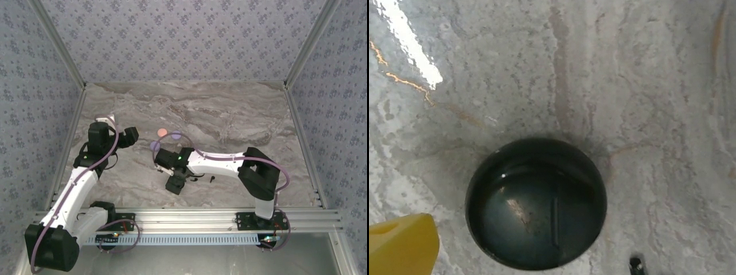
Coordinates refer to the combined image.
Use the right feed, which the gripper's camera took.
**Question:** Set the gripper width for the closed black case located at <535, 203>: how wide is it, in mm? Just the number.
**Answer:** 48

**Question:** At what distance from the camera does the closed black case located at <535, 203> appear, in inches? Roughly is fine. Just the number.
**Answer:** 4

